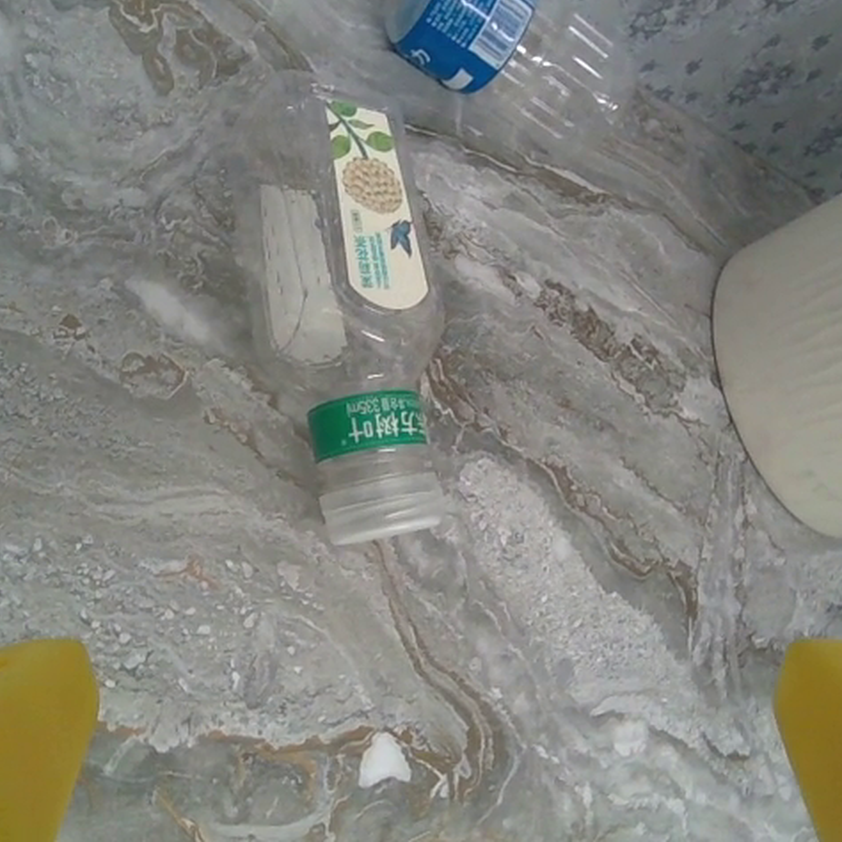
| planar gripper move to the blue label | Right by 0.5 inches and up by 3.7 inches. |
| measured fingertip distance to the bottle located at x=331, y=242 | 6.6 inches. |
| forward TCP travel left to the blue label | 11.6 inches. |
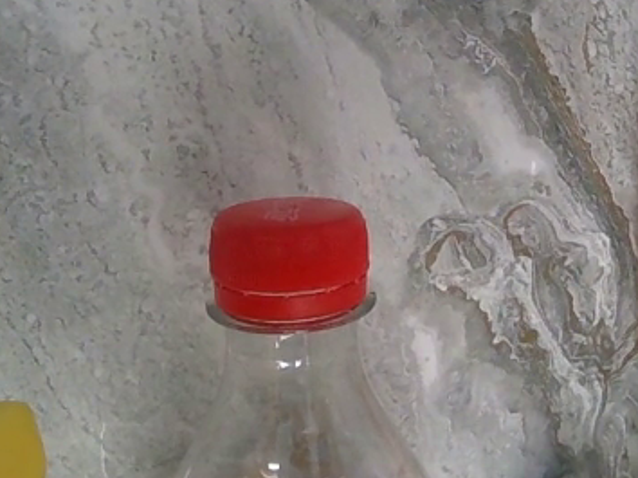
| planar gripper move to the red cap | Left by 0.7 inches and up by 0.2 inches. |
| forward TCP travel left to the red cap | 1.4 inches. |
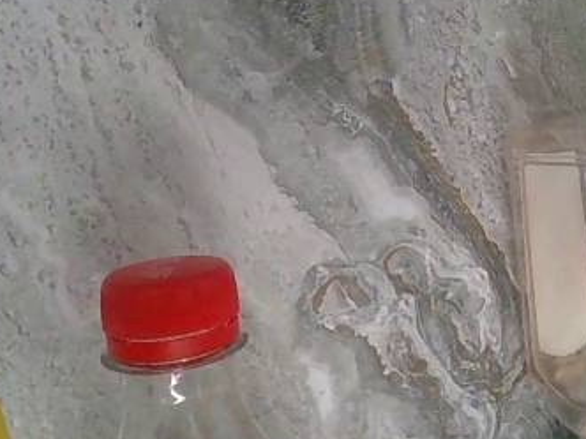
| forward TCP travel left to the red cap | 1.9 inches. |
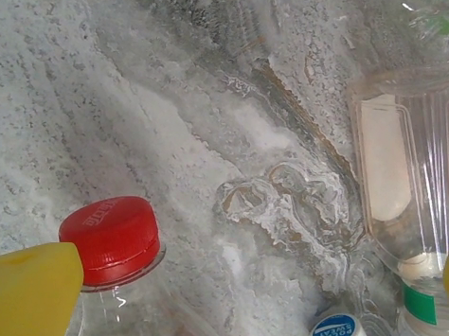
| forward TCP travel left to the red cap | 0.7 inches. |
